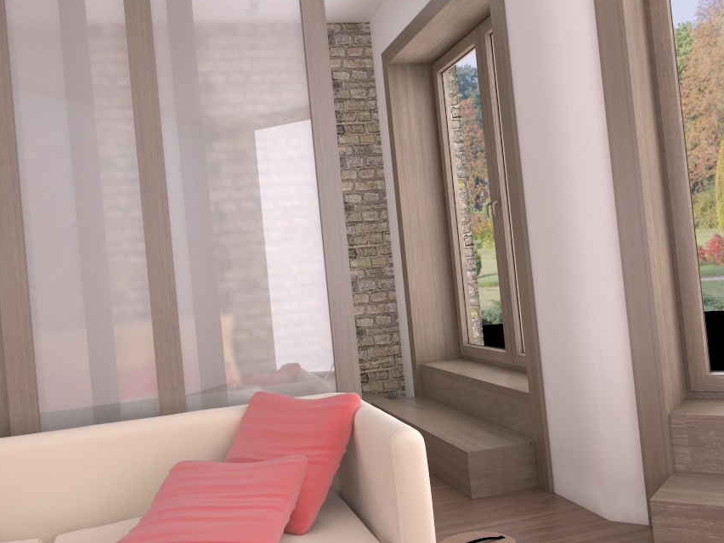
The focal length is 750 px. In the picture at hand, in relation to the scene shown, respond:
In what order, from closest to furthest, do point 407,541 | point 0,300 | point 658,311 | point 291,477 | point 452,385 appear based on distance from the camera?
1. point 407,541
2. point 291,477
3. point 0,300
4. point 658,311
5. point 452,385

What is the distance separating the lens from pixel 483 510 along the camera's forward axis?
3669 millimetres

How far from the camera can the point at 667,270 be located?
11.1 feet

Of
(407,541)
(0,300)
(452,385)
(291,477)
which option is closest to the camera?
(407,541)

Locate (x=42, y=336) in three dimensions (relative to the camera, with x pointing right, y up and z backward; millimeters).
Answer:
(-1205, -247, -2851)

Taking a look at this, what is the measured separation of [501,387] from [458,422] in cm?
42

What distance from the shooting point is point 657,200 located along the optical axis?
3359 millimetres

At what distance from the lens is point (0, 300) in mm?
2806

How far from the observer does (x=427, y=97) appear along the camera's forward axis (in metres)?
5.77

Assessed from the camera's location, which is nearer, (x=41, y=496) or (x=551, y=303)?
(x=41, y=496)

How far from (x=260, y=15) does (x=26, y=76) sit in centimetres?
93

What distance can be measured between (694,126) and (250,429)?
7.82 feet

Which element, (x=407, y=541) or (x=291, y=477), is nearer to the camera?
(x=407, y=541)

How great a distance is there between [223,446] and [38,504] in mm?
630

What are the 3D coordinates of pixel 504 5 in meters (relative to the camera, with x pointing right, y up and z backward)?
(0.73, 1.37, -3.85)

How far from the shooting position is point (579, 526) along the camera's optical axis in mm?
3331

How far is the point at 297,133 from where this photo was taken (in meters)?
3.07

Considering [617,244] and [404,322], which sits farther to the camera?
[404,322]

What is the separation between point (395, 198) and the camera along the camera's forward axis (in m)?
5.80

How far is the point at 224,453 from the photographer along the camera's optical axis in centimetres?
271

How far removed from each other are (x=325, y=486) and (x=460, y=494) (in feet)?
5.95

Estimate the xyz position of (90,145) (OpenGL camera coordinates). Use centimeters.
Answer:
(-105, 49, -291)

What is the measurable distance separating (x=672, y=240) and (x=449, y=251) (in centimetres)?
242
